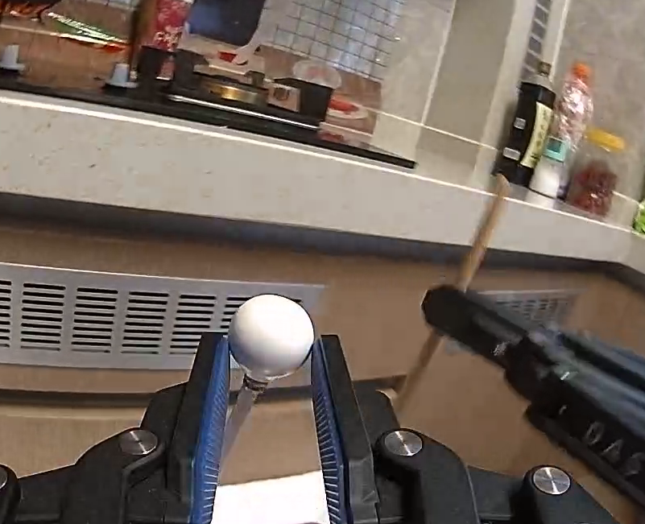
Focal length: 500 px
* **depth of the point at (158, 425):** 8.7 cm
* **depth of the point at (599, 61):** 92.6 cm
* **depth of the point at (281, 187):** 32.6 cm
